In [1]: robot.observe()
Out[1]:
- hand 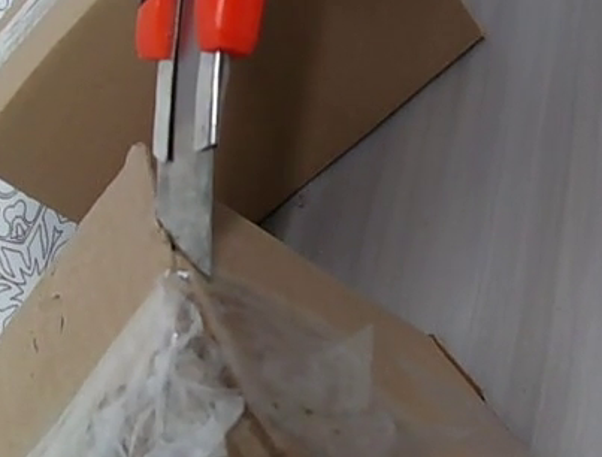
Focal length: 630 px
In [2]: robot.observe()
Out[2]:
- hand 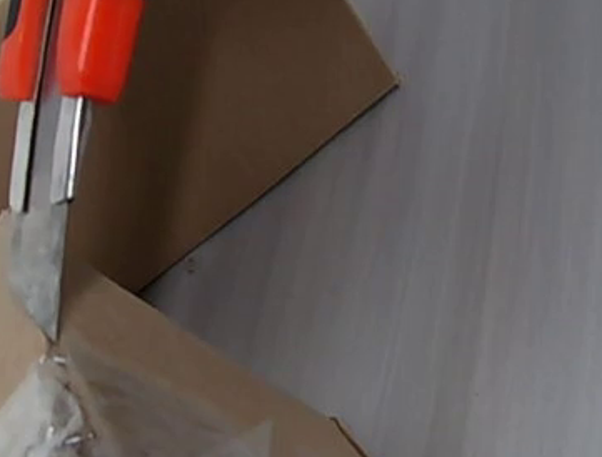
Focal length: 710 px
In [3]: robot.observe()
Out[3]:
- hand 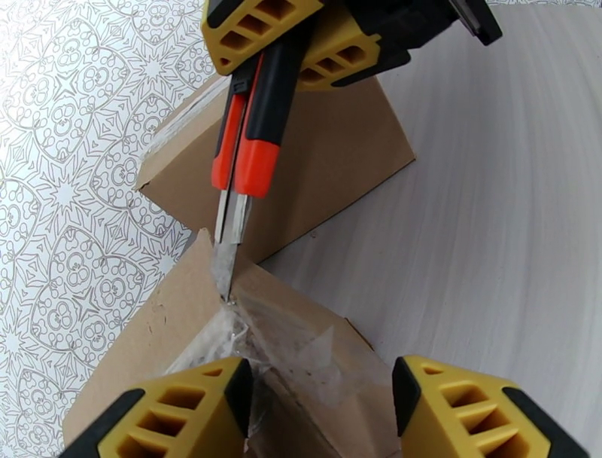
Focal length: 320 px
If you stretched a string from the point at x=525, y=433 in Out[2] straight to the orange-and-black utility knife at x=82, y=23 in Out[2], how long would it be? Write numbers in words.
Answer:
Nineteen centimetres.
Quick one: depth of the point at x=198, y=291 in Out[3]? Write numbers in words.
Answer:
Fourteen centimetres.
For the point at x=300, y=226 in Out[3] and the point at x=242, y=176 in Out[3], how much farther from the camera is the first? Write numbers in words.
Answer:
Twenty-three centimetres.
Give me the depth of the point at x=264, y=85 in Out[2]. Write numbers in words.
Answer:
Thirty centimetres.
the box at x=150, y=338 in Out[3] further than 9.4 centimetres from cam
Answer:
Yep.
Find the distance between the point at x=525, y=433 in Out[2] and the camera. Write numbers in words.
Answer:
Twenty-three centimetres.
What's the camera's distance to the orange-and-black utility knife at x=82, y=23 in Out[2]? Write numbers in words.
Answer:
Eleven centimetres.
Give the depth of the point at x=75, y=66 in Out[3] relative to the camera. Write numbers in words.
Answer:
Thirty-one centimetres.
